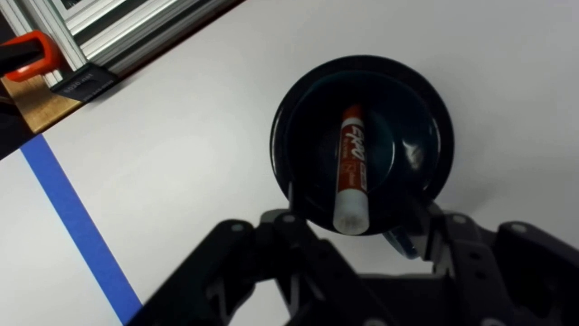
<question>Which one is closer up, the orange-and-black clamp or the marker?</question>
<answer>The marker.</answer>
